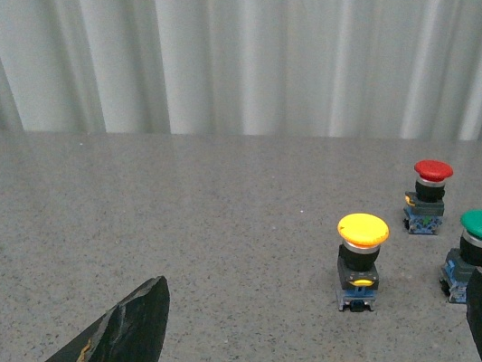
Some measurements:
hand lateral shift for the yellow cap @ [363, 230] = right by 2 inches
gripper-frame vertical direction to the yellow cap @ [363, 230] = down
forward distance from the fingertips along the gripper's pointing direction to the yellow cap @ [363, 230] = 6 inches
